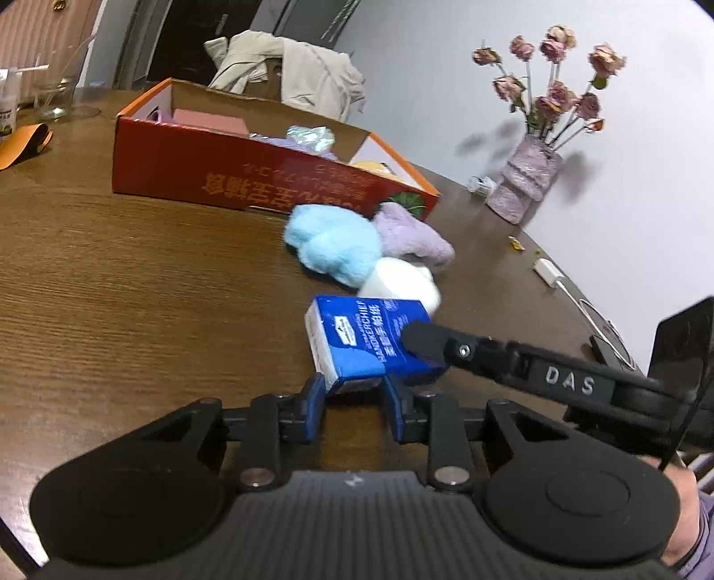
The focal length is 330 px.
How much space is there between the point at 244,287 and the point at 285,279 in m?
0.04

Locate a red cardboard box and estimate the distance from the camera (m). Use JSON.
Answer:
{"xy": [249, 174], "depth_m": 0.263}

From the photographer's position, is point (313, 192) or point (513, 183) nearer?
point (313, 192)

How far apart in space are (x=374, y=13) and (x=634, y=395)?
8.957ft

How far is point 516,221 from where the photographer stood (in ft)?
2.71

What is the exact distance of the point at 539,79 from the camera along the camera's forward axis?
2.549ft

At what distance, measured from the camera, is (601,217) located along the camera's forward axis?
2.131 feet

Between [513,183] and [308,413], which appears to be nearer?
[308,413]

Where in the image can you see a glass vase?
(54, 98)

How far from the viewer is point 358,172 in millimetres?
295

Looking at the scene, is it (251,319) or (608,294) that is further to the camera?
(608,294)

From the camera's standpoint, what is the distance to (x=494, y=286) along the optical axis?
422 millimetres

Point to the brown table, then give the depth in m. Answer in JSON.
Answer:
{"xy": [134, 276], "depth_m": 0.181}

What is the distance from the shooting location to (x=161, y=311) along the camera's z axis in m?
0.17

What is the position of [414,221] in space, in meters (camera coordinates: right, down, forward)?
(0.056, -0.073, 0.309)

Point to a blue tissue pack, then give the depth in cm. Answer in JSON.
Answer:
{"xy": [370, 339], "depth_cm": 17.5}

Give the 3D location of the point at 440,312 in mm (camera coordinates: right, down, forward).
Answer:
(80, 13, 310)

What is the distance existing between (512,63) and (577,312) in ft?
3.04

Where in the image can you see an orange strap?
(22, 142)

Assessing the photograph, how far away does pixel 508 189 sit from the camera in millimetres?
791

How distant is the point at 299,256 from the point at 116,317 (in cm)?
14.2

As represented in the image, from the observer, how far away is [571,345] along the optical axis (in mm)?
410
